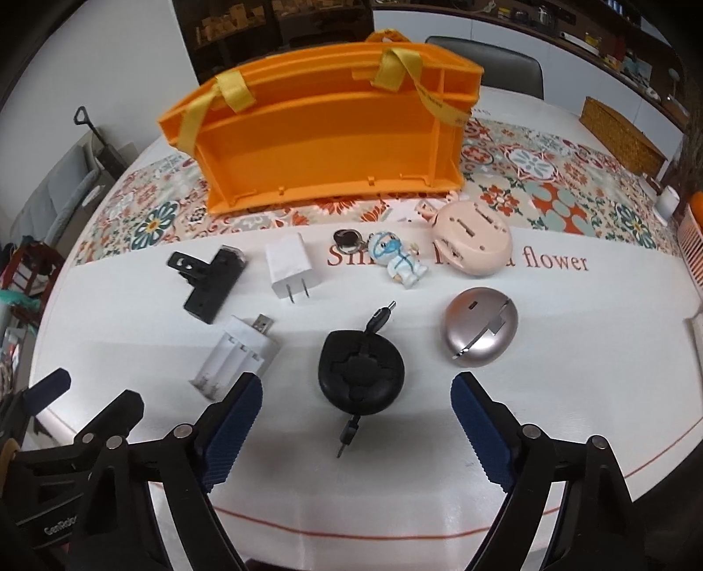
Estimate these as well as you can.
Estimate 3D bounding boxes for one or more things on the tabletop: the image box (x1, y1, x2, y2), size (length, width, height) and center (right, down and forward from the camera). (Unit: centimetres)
1. pink round device: [433, 201, 512, 276], [6.6, 6.1, 3.7], [9.9, -3.4, 20.9] cm
2. white power adapter: [266, 233, 320, 303], [4.9, 3.5, 2.3], [-5.0, -1.3, 22.1] cm
3. doctor figurine keychain: [367, 231, 428, 289], [4.9, 3.0, 2.6], [3.6, -2.2, 21.5] cm
4. black plastic clip: [167, 246, 246, 324], [6.8, 5.1, 4.4], [-13.0, -1.0, 21.6] cm

